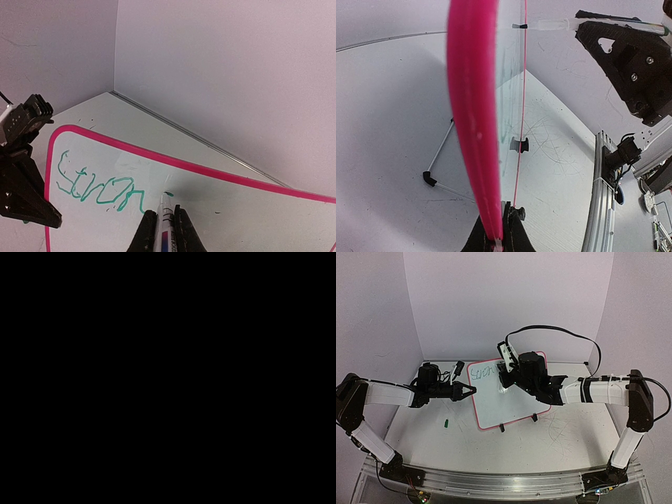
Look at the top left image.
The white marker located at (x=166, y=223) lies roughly two centimetres from the fingertips.
